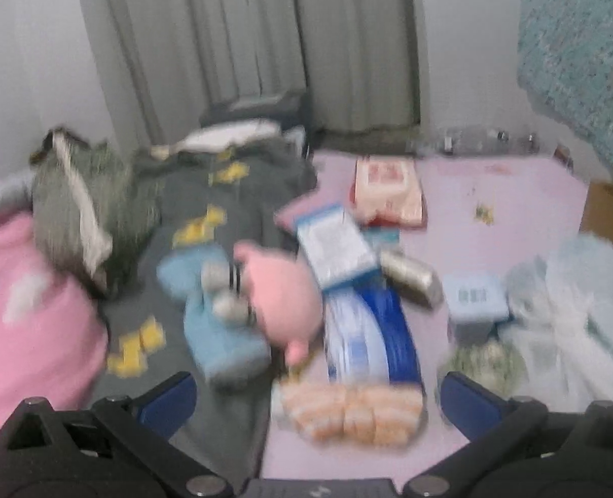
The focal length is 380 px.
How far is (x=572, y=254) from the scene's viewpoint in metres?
0.32

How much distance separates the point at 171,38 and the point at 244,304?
2.59 metres

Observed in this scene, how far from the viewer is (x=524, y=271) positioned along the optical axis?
38.0 cm

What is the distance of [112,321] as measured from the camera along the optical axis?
0.44 metres

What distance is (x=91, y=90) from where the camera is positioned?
7.124ft

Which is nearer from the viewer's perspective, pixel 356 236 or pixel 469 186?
pixel 356 236

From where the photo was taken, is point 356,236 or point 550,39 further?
point 550,39

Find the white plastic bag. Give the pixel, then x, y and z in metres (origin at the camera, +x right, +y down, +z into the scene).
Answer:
(588, 317), at (0.248, 0.054, 0.262)

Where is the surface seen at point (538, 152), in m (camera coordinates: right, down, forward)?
(1.285, -0.570, 1.789)

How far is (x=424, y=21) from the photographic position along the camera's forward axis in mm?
1825

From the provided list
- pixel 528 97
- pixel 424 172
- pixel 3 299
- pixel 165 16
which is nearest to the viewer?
pixel 3 299

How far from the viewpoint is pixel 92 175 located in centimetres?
66.4

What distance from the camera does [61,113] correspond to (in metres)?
2.27

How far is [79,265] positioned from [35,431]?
421mm

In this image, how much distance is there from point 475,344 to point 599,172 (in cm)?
152.5

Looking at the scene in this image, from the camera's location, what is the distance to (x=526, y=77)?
1703 mm

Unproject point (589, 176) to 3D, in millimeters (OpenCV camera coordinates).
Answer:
(1299, -372, 1372)

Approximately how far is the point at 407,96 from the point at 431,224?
2.10 m
